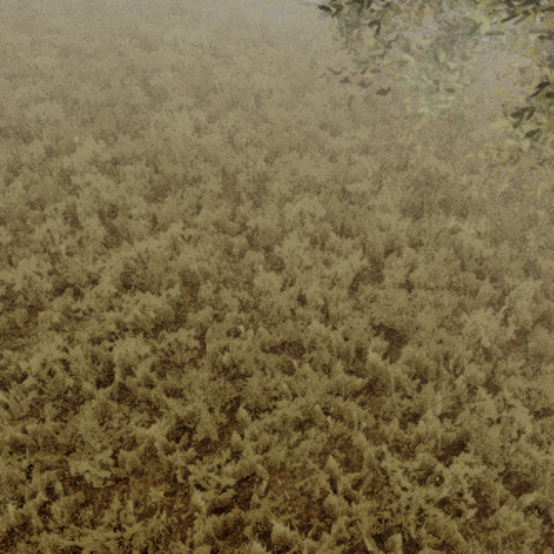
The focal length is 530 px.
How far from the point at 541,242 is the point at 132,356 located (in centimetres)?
588

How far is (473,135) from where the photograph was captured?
33.0ft

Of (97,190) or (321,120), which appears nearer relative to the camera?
(97,190)

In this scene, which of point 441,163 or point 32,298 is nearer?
point 32,298

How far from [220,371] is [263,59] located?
28.5 feet

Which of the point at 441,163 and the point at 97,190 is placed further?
the point at 441,163

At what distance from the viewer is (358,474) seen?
5397mm

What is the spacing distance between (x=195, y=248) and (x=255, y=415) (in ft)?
8.77

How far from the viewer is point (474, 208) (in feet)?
28.0

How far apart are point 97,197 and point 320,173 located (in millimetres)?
3485

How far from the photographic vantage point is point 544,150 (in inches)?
242

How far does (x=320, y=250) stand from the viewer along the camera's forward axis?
27.0 feet

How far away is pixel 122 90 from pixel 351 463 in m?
8.45

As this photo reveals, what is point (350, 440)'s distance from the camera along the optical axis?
5.95 meters

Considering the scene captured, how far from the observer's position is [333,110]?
438 inches

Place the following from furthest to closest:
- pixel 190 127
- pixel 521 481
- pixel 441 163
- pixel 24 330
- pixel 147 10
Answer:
pixel 147 10 > pixel 190 127 > pixel 441 163 > pixel 24 330 > pixel 521 481

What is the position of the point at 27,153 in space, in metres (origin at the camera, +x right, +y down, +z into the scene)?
(-3.88, -1.98, 9.05)

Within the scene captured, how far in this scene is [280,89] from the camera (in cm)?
1146

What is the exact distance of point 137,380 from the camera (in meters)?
6.25

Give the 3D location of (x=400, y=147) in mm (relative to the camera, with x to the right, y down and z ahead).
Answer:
(2386, -2491, 9846)

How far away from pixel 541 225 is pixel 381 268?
2.52 metres

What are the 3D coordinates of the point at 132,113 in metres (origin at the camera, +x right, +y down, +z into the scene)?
(-2.79, -3.27, 10.99)

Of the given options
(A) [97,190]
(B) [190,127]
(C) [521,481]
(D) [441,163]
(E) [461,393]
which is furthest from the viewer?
(B) [190,127]
